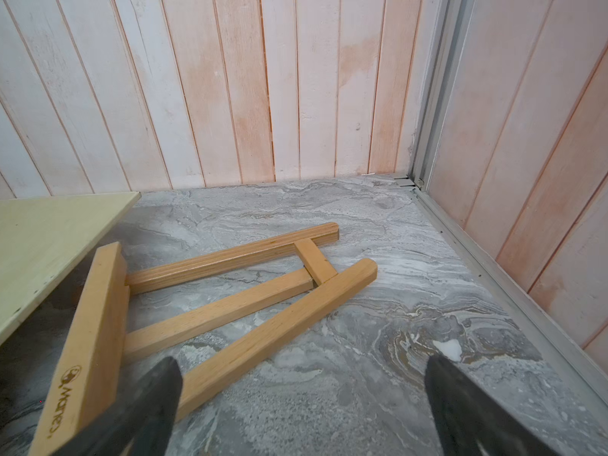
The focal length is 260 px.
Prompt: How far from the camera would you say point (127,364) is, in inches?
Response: around 8.3 in

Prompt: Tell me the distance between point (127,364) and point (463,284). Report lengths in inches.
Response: around 12.6 in

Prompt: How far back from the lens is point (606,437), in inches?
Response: around 6.4 in

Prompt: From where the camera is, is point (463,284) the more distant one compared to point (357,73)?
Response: no

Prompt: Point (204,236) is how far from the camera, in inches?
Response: around 13.8 in

